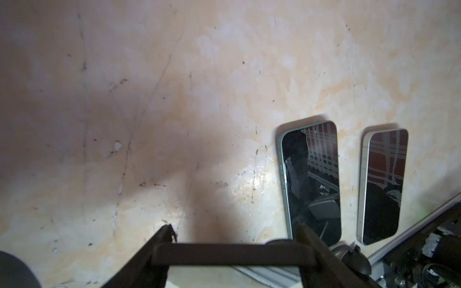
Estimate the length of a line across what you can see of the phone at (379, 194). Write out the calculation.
Physical span ≈ 14.6 cm
Edges: (375, 242), (386, 130)
Span in pixels = √((386 − 375)² + (242 − 130)²) = 113 px
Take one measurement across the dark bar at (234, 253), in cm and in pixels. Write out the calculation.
Physical span ≈ 6.8 cm
Edges: (152, 253), (313, 254)
Span in pixels = √((313 − 152)² + (254 − 253)²) = 161 px
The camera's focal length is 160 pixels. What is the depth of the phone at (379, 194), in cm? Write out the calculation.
Depth = focal length × physical span / span in pixels = 160 × 14.6 / 113 = 20.7 cm
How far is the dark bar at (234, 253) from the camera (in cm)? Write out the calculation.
Depth = focal length × physical span / span in pixels = 160 × 6.8 / 161 = 6.8 cm
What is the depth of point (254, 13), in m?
0.150
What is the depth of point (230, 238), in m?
0.168
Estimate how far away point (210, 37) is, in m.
0.141
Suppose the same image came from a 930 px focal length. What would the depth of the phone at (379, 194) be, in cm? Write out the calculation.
Depth = focal length × physical span / span in pixels = 930 × 14.6 / 113 = 120.2 cm
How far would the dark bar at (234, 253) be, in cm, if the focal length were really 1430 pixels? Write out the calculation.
Depth = focal length × physical span / span in pixels = 1430 × 6.8 / 161 = 60.4 cm
